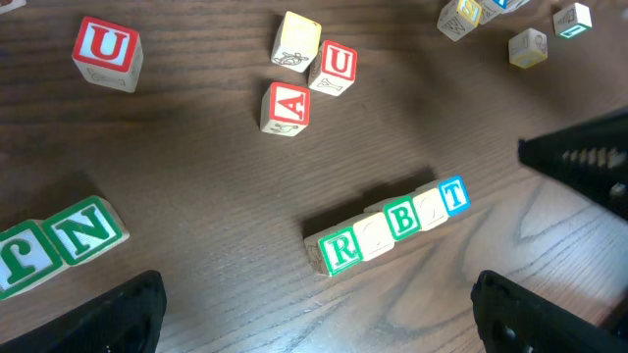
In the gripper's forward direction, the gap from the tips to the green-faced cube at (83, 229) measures 7.2cm.
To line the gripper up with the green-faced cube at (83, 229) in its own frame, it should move 12.7cm to the left and 3.0cm down.
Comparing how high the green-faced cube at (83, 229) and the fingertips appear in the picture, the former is higher.
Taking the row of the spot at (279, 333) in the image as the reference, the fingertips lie above it.
